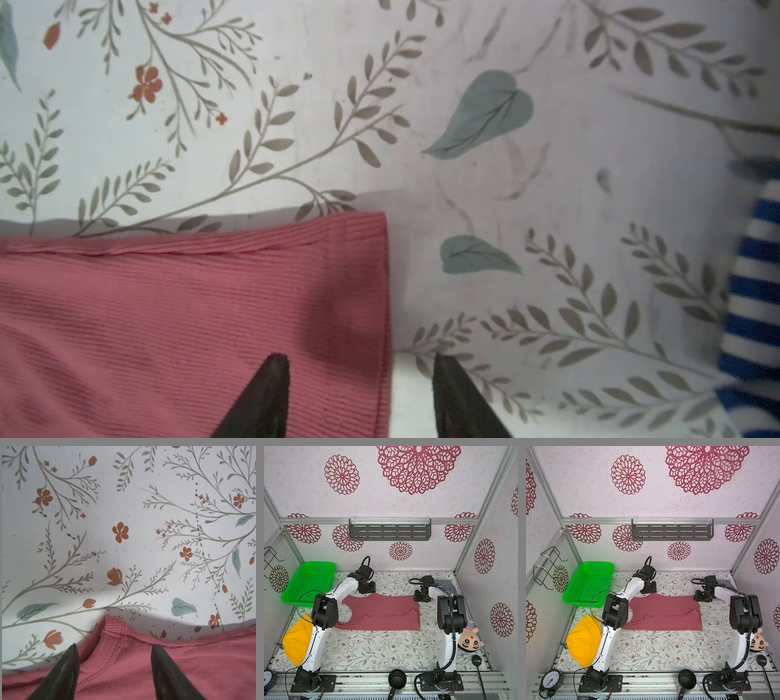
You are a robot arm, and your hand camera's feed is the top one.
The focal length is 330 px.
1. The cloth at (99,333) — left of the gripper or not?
yes
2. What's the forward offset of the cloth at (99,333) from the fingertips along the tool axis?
2.6 cm
